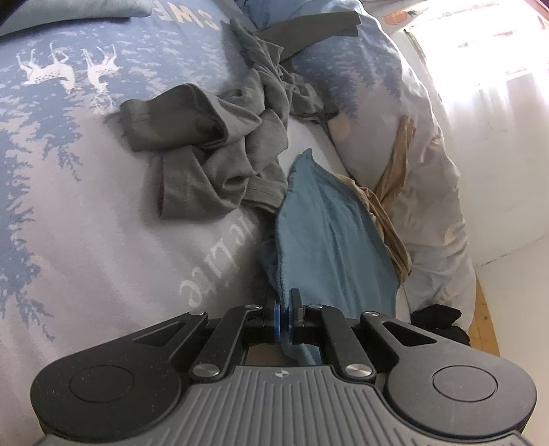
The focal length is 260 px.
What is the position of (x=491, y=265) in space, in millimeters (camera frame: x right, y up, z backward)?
(1367, -193, -1274)

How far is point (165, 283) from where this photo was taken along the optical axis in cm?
14.2

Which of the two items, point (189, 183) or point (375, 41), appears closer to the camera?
point (189, 183)

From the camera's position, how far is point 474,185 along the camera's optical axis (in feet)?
3.63

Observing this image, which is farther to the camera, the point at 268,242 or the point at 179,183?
the point at 268,242

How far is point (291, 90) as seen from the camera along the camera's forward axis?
37.2 cm

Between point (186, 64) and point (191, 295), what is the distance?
24.4cm

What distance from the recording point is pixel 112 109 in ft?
0.45

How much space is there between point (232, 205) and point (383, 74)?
0.54 m

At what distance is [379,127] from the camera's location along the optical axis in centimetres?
52.3

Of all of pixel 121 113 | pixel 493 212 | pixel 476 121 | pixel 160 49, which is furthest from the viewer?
pixel 493 212

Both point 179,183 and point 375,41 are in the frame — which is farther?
point 375,41

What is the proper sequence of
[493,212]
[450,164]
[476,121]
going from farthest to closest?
[493,212]
[476,121]
[450,164]

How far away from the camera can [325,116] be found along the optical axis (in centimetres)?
51.1

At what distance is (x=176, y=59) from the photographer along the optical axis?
0.701 feet

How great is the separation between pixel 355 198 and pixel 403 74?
40.0cm

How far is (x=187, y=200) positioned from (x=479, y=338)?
147.4cm

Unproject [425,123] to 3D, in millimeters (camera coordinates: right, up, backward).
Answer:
(380, 300, -562)

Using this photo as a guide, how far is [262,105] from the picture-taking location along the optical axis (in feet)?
0.76

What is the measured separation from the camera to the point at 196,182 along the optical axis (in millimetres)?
161

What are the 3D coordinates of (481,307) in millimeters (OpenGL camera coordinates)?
(1129, -405, -1100)

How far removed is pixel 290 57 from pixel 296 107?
0.573 feet

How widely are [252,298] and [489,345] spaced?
139.3 centimetres
